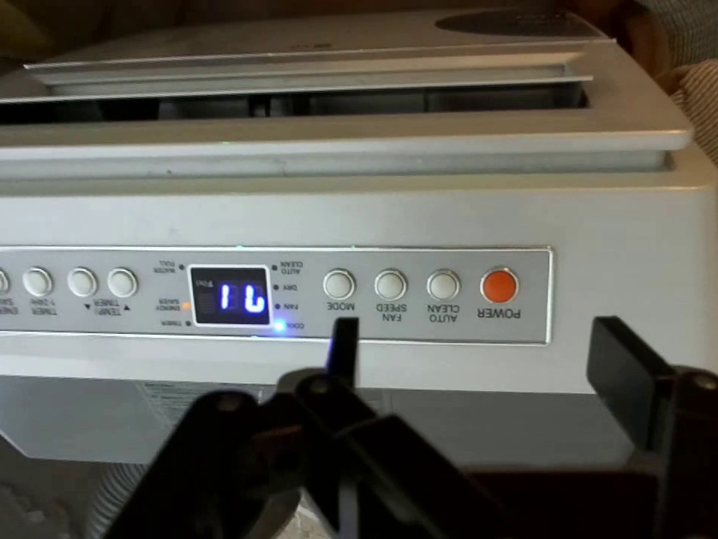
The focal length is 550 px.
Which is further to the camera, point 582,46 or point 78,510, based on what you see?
point 78,510

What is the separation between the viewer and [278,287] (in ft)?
0.912

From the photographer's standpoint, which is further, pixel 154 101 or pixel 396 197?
pixel 154 101

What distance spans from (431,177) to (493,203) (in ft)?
0.105

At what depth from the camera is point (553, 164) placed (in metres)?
0.253

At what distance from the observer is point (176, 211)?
0.908 feet

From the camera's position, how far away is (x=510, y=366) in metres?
0.269

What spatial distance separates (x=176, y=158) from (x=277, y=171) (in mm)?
52

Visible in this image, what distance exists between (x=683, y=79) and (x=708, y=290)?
0.229m

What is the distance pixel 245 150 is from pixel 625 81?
0.683ft

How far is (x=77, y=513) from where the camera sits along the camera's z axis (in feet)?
4.272

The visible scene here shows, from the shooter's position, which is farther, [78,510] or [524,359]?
[78,510]

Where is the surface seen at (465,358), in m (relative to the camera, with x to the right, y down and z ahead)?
(0.053, 0.045, 0.272)

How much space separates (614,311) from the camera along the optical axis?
0.835ft

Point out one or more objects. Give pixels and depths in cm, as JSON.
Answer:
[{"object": "display", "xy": [231, 296], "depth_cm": 28.3}, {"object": "buttons", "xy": [390, 285], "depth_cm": 26.8}]

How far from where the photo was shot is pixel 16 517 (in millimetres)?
1237

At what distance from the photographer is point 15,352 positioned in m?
0.311

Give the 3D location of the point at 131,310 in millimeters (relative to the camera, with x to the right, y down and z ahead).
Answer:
(-120, 22, 294)
